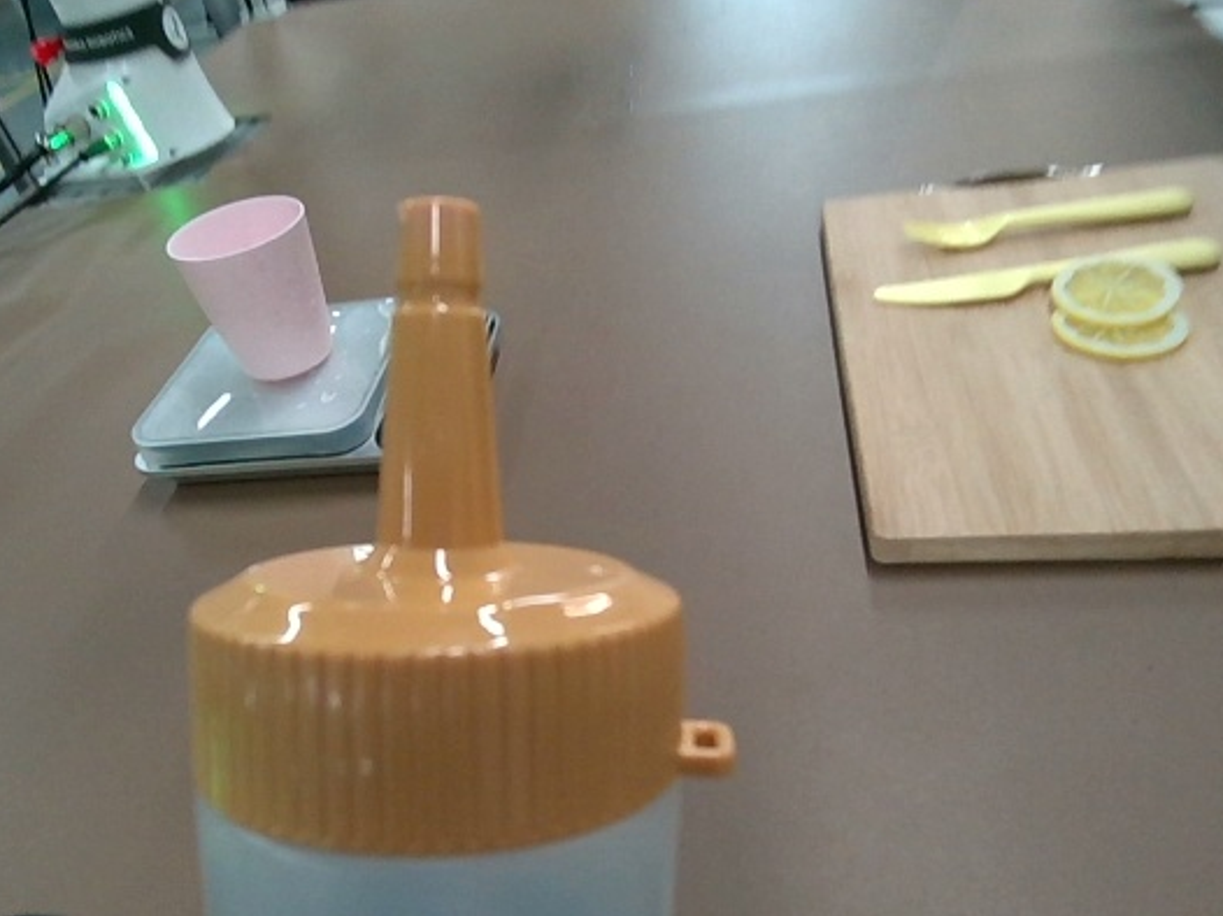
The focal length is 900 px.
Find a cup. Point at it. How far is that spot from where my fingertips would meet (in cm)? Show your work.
Where the fingertips would meet: at (479, 880), depth ≈ 16.4 cm
Cup: at (245, 256), depth ≈ 46.0 cm
Forward = object depth - fingertip depth = 46.0 - 16.4 = 29.6 cm
Right of the fingertips ≈ -14.0 cm
Down from the fingertips ≈ -21.2 cm
Distance = sqrt(forward^2 + right^2 + down^2) = sqrt(29.6^2 + (-14.0)^2 + (-21.2)^2) = 39.0 cm
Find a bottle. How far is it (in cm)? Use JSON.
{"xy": [447, 745], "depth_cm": 7.1}
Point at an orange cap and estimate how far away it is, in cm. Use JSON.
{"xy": [435, 689], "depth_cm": 7.1}
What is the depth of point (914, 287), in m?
0.503
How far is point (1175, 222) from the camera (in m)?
0.504
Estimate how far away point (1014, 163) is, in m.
0.626
